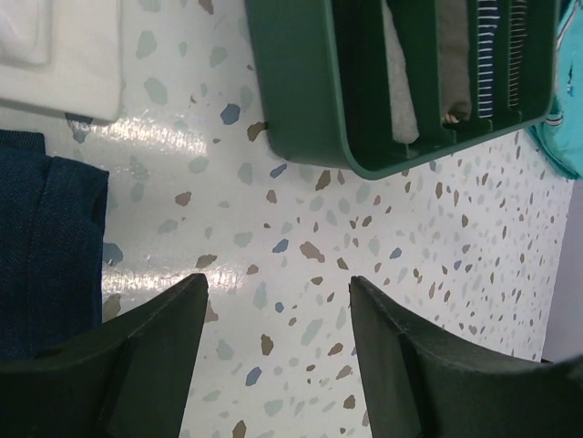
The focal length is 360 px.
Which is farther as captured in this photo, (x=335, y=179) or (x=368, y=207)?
(x=368, y=207)

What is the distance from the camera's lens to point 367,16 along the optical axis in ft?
0.72

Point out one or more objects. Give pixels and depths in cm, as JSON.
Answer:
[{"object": "tray", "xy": [301, 109], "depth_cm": 20.8}]

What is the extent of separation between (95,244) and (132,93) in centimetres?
9.9

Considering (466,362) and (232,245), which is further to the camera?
(232,245)

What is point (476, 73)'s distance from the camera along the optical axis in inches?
11.40

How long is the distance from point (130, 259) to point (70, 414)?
162 millimetres

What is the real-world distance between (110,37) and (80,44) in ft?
0.05

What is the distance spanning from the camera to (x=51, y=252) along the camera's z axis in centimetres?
13.3

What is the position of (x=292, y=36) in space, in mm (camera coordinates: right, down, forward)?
(-2, -102, 195)

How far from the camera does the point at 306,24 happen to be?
7.17 inches

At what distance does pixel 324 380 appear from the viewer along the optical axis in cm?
32.8

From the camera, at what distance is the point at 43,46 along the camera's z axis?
150mm

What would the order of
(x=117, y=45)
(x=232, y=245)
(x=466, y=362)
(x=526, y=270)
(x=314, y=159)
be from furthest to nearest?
(x=526, y=270)
(x=232, y=245)
(x=314, y=159)
(x=117, y=45)
(x=466, y=362)

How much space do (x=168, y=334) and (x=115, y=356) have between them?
0.03m

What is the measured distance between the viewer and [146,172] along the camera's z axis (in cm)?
20.7

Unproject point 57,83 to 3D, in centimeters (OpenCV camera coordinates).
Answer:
(-11.1, -6.4, 16.2)

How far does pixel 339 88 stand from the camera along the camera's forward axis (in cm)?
17.9
